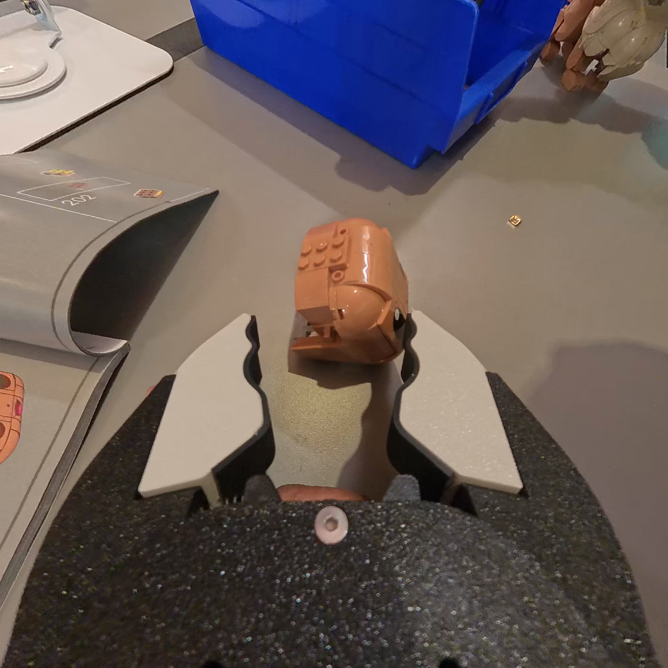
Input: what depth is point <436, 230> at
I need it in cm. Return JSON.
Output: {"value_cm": 22.0}
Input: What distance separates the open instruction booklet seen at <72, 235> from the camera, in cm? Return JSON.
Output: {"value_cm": 12.4}
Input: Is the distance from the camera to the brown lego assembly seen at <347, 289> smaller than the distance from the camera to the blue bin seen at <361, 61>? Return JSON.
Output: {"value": true}
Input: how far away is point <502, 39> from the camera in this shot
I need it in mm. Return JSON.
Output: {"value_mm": 285}
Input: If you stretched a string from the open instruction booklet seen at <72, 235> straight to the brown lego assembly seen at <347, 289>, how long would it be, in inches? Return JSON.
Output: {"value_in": 4.9}
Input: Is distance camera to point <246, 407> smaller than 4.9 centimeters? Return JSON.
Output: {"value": false}
